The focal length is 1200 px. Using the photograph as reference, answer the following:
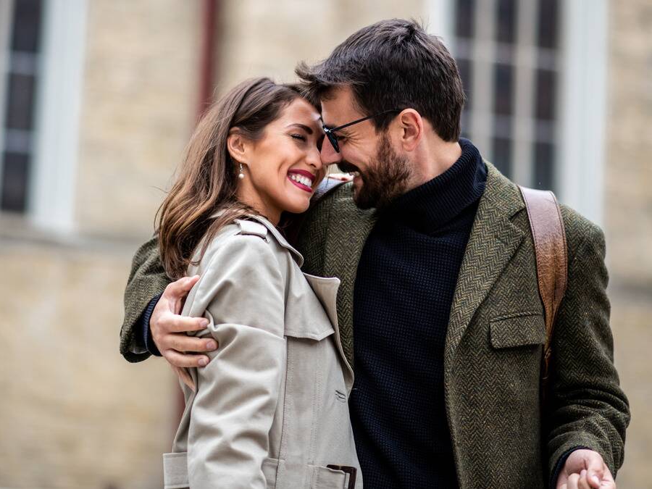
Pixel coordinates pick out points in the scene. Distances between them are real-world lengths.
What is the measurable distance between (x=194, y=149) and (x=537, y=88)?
29.0 ft

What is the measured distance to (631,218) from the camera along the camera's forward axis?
38.0 feet

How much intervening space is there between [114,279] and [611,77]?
5.23m

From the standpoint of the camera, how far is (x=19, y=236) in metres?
10.2

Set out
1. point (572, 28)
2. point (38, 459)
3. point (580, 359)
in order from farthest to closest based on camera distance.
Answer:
1. point (572, 28)
2. point (38, 459)
3. point (580, 359)

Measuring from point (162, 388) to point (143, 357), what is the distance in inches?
274

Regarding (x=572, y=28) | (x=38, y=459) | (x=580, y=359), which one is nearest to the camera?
(x=580, y=359)

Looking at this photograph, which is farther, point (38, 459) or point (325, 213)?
point (38, 459)

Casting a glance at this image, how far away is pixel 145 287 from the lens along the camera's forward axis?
343 cm

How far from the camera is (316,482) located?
9.72 ft

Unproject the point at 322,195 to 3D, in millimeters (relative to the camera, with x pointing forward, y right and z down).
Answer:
(3684, -12, -150)

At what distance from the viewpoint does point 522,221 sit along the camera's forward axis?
342 centimetres

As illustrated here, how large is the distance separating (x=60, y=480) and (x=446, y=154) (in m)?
7.26

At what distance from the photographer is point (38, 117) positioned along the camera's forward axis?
10.7 meters

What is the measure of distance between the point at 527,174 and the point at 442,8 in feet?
5.98

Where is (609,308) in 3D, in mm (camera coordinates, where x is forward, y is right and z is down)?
(3450, 815, 185)

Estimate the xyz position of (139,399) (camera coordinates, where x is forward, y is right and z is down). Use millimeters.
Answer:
(10231, -1601, 1331)

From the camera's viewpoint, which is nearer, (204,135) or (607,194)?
(204,135)

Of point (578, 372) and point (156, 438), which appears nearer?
point (578, 372)

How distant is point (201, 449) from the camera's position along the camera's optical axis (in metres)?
2.78

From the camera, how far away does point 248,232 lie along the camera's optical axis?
309 cm

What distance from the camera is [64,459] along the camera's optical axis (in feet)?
32.9

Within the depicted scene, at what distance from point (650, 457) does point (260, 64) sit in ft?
17.1
